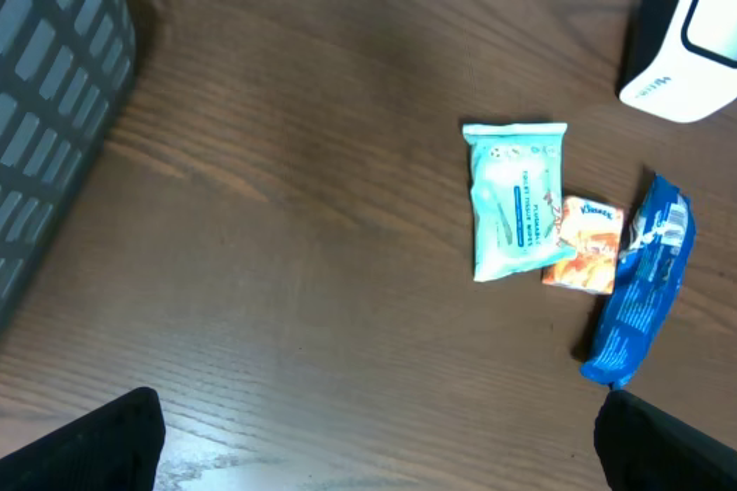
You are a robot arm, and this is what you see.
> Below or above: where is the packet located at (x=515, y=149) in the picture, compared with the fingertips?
above
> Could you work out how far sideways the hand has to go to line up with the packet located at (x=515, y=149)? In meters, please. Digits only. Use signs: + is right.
0.112
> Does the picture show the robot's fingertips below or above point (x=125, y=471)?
above
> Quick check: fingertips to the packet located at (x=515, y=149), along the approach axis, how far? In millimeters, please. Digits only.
298
